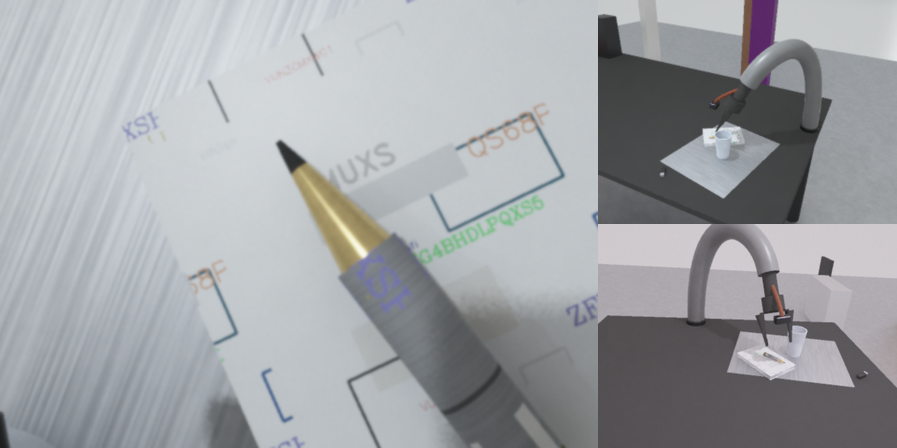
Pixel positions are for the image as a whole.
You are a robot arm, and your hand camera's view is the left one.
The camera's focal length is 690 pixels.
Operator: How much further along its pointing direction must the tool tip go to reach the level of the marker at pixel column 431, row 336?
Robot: 39mm.
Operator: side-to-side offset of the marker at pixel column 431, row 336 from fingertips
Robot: 21mm right.
